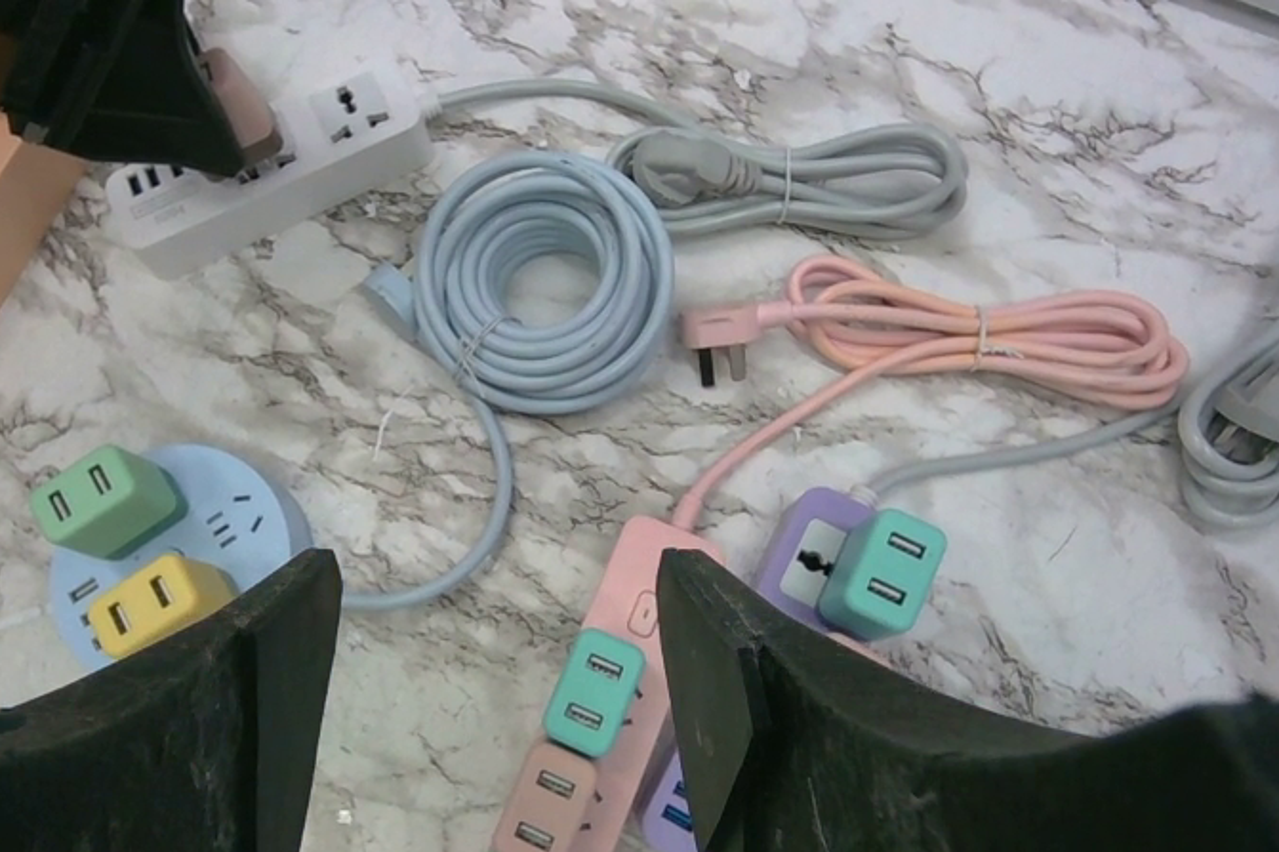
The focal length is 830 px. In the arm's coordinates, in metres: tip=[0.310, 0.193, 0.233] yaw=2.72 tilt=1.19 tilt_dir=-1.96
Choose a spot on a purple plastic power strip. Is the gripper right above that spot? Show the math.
Purple plastic power strip: pixel (826, 513)
Going straight down, the gripper lands at: (557, 658)
Error right in the image ≈ 0.111 m
Error up in the image ≈ 0.053 m
Image right, in the arm's axes = (cos(yaw), sin(yaw)) = (cos(2.72), sin(2.72)) = (-0.912, 0.409)
Image up, in the arm's axes = (-sin(yaw), cos(yaw)) = (-0.409, -0.912)
Move = error right × image right + error up × image up = 0.111 × (-0.912, 0.409) + 0.053 × (-0.409, -0.912) = (-0.123, -0.003) m
Target = tip + move = (0.310, 0.193) + (-0.123, -0.003) = (0.187, 0.190) m
Length of the move = √((-0.123)² + (-0.003)²) = 0.123 m
Lined up (within 0.02 m)? 0.123 ≥ 0.02, so no
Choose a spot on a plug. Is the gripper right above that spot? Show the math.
Plug: pixel (107, 504)
Going straight down, the gripper lands at: (557, 658)
Error right in the image ≈ -0.167 m
Error up in the image ≈ 0.054 m
Image right, in the arm's axes = (cos(yaw), sin(yaw)) = (cos(2.72), sin(2.72)) = (-0.912, 0.409)
Image up, in the arm's axes = (-sin(yaw), cos(yaw)) = (-0.409, -0.912)
Move = error right × image right + error up × image up = -0.167 × (-0.912, 0.409) + 0.054 × (-0.409, -0.912) = (0.130, -0.118) m
Target = tip + move = (0.310, 0.193) + (0.130, -0.118) = (0.440, 0.075) m
Length of the move = √(0.130² + (-0.118)²) = 0.176 m
Lined up (within 0.02 m)? 0.176 ≥ 0.02, so no
